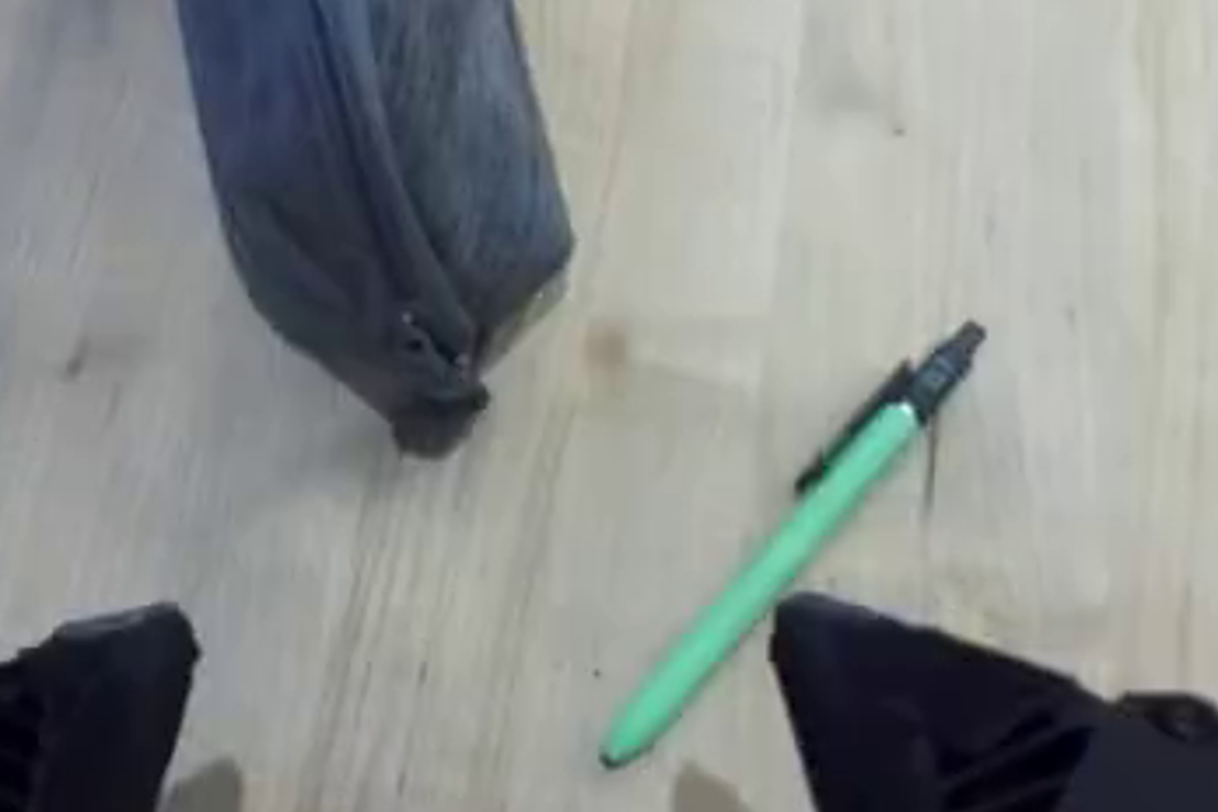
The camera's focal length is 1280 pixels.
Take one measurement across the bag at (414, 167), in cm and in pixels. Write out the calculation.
Actual size ≈ 7.8 cm
Edges: (217, 216), (547, 135)
Apparent size = √((547 - 217)² + (216 - 135)²) = 340 px
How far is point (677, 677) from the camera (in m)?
0.287
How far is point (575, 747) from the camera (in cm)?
28.7
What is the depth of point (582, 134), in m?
0.339
